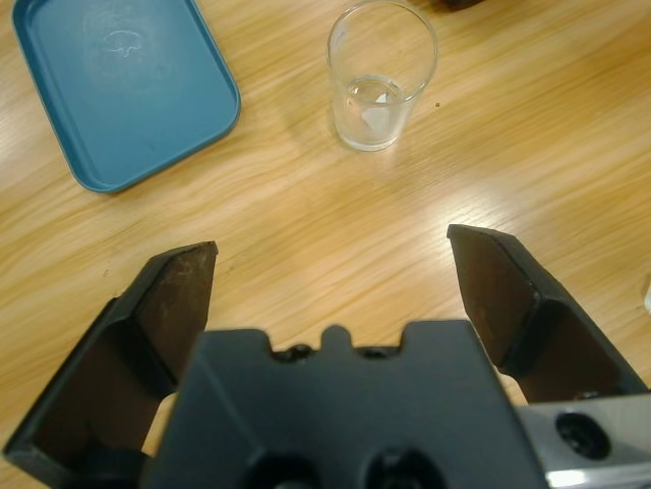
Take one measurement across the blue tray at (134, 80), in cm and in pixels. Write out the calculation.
Physical span ≈ 17.6 cm
Edges: (44, 105), (209, 34)
Apparent span = √((209 - 44)² + (105 - 34)²) = 180 px
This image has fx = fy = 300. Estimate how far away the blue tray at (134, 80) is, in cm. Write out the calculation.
Depth = focal length · physical span / apparent span = 300 · 17.6 / 180 = 29.3 cm
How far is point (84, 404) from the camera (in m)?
0.062
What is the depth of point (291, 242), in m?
0.277
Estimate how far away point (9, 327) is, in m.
0.287
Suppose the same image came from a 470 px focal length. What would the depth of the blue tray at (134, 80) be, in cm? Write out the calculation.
Depth = focal length · physical span / apparent span = 470 · 17.6 / 180 = 46.0 cm
